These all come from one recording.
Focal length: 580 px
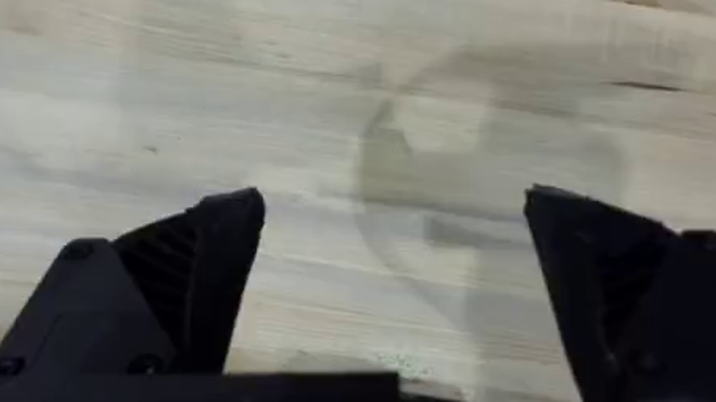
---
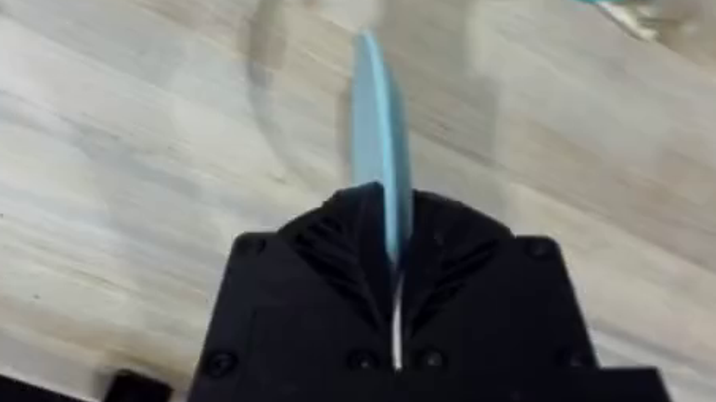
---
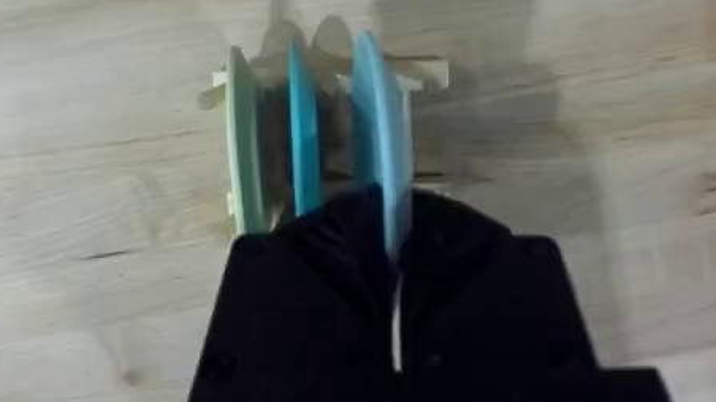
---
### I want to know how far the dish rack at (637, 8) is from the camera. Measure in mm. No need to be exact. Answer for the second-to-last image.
Around 377 mm.

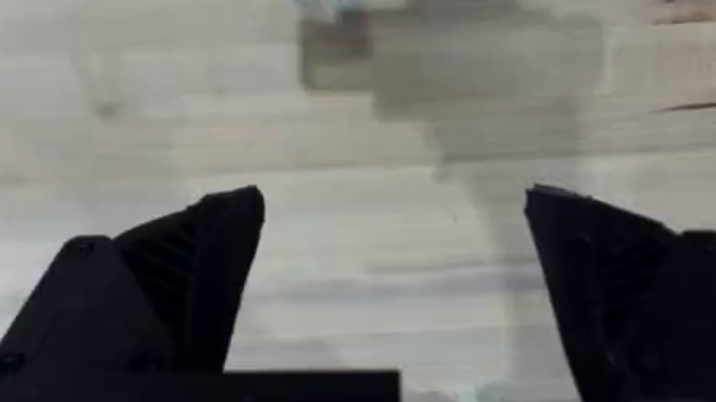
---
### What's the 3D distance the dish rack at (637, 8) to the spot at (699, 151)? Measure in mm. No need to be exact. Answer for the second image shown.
Around 130 mm.

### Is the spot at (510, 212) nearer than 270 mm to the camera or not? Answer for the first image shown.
No.

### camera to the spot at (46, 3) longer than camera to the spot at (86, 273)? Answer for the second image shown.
No.

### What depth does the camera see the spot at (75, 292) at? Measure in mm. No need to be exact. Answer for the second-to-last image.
Around 370 mm.

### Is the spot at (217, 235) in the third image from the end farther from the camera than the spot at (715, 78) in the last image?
Yes.

